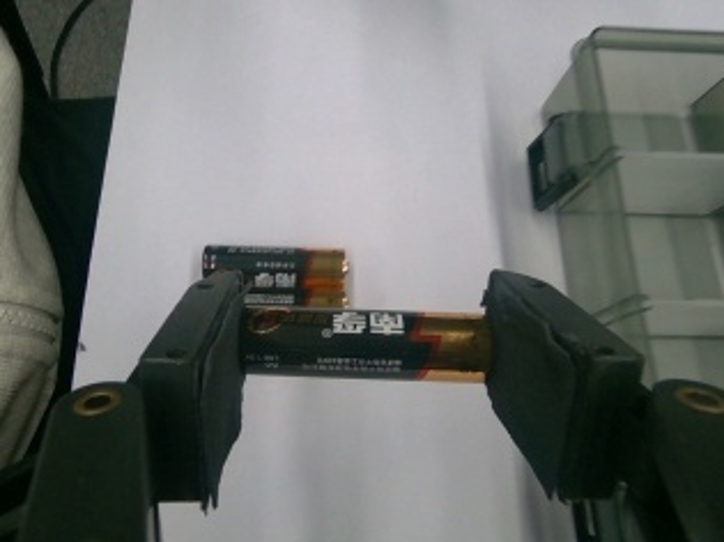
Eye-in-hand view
Relative to the translucent grey plastic compartment box seen at 667,155, the battery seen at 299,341 in camera depth is closer.
The translucent grey plastic compartment box seen at 667,155 is the target; the vertical direction the battery needs to travel in the image is up.
The translucent grey plastic compartment box seen at 667,155 lies, in relation to the battery, on the right side of it in the image.
